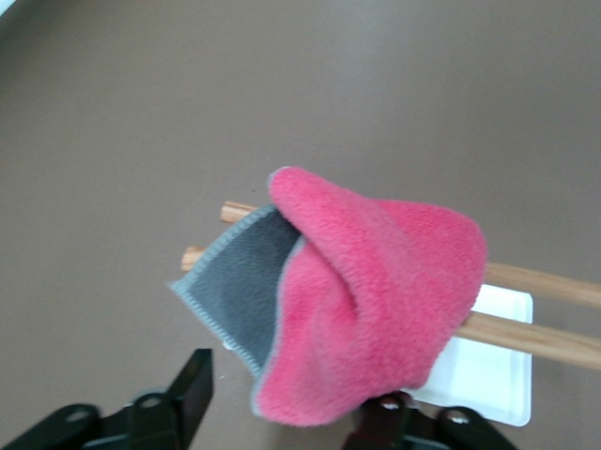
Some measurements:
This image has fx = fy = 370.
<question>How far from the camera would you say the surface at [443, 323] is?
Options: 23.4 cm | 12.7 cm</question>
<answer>12.7 cm</answer>
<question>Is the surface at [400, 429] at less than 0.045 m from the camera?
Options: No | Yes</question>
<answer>No</answer>
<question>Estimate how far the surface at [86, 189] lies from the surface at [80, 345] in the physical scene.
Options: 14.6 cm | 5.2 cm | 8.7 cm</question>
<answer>14.6 cm</answer>
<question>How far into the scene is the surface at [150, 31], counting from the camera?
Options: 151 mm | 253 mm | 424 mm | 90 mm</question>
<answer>424 mm</answer>
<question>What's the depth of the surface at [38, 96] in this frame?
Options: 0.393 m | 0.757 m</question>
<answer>0.393 m</answer>
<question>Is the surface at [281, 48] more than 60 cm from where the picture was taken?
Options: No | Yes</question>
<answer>No</answer>
